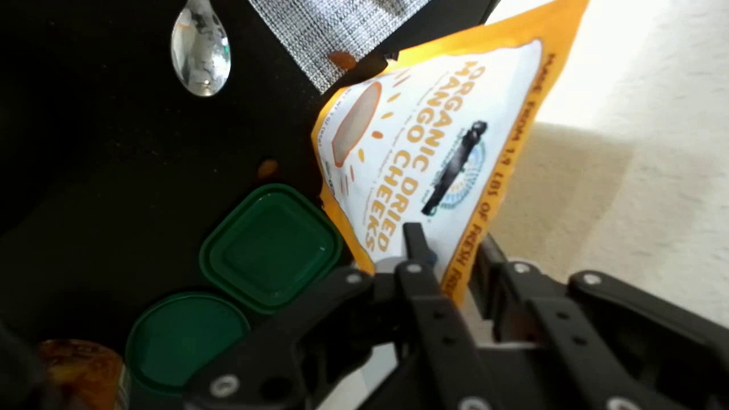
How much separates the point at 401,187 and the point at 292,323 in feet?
0.341

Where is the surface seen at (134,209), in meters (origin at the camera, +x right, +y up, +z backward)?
(-0.151, -0.002, -0.271)

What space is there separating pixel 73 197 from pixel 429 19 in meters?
0.265

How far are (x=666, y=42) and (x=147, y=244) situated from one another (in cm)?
32.2

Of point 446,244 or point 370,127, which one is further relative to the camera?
point 370,127

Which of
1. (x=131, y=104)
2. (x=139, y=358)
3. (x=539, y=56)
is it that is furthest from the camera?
(x=139, y=358)

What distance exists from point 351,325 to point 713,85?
18.7 cm

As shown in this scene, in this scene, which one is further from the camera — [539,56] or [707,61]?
[707,61]

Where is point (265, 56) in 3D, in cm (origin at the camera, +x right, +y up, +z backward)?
(-6.6, 9.8, -27.1)

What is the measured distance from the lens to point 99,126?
0.248 metres

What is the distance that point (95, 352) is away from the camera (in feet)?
0.936

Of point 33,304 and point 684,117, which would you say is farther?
point 33,304

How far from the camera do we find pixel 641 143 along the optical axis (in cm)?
19.6

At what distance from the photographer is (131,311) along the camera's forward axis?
294 mm

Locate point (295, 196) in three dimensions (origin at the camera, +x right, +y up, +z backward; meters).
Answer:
(-0.052, 0.007, -0.307)

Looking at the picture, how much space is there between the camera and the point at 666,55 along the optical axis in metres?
0.201

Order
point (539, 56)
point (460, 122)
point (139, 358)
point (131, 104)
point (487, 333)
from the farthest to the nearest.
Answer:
1. point (139, 358)
2. point (131, 104)
3. point (487, 333)
4. point (460, 122)
5. point (539, 56)

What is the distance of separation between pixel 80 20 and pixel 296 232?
0.182 meters

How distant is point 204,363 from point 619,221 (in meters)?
0.304

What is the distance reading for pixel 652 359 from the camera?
0.335ft

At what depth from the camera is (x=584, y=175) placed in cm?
21.3

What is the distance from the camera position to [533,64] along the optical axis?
0.491 ft

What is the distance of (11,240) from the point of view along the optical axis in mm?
250
